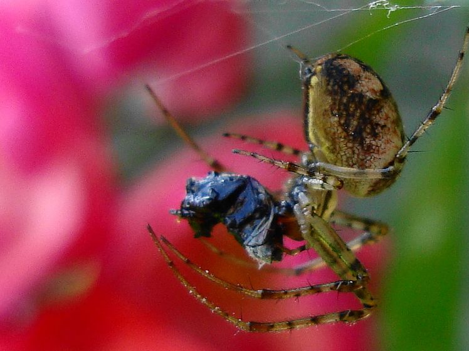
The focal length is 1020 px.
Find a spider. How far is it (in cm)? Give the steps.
Position in the image: (312, 191)
Edges: (209, 306), (468, 29)
Size in pixels = √((468 - 209)² + (306 - 29)²) = 379 px
Physical size ≈ 1.4 cm
Depth = focal length · physical size / size in pixels = 1020 · 1.4 / 379 = 3.8 cm
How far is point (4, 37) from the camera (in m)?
0.036
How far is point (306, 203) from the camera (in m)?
0.040
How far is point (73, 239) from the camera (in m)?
0.037
